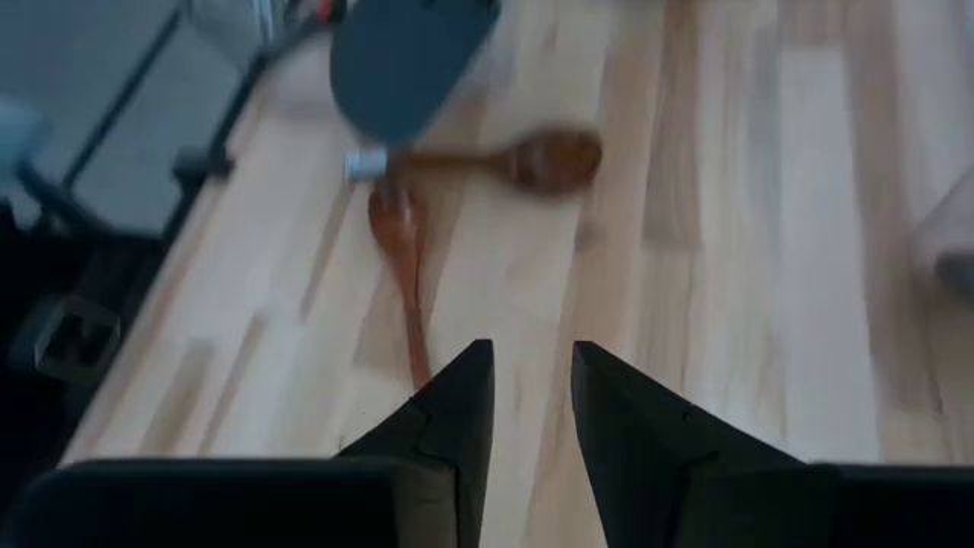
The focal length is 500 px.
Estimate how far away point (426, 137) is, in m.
0.406
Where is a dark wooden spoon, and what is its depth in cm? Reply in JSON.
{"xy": [550, 162], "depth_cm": 35.0}
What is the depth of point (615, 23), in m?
0.425
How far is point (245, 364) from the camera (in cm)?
34.6
